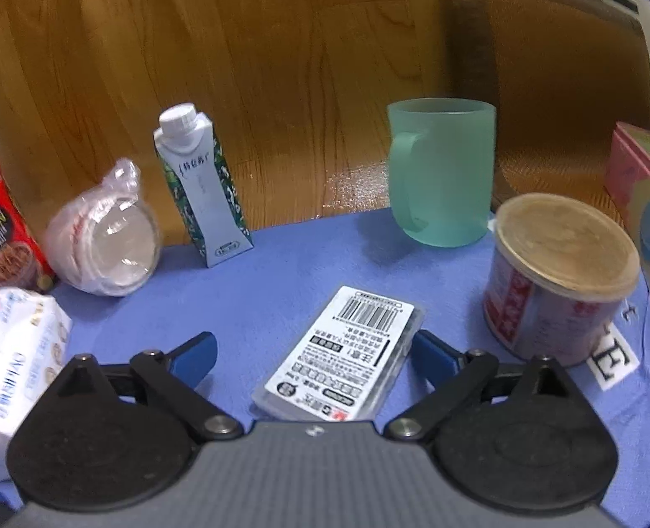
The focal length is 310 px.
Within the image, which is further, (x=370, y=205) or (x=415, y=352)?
(x=370, y=205)

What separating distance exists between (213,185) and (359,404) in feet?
0.612

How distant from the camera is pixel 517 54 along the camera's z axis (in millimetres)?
204

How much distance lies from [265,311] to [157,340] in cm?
8.0

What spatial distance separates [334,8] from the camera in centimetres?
21.4

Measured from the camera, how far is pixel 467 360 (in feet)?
0.296

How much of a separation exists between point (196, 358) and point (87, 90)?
13.54 inches

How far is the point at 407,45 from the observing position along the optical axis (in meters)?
0.237

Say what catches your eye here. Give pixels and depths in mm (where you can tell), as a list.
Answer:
- green-and-white drink carton (204,184): 220 mm
- pink box (631,169)
- tissue pack (20,356)
- bagged cups (104,248): 209 mm
- green mug (440,173): 189 mm
- barcode label (342,352): 146 mm

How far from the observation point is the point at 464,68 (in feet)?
0.766

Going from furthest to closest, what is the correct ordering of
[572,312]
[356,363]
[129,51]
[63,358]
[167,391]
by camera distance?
[129,51] → [63,358] → [356,363] → [572,312] → [167,391]

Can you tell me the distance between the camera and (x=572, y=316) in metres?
0.098

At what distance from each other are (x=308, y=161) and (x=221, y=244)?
0.127m

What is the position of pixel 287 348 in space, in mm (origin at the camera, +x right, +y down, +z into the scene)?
(-20, 47, 167)

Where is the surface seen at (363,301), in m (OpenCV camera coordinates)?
(0.021, 0.020, 0.169)

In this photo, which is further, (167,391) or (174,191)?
(174,191)

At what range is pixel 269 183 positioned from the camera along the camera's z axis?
12.24 inches

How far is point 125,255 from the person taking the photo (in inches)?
9.04
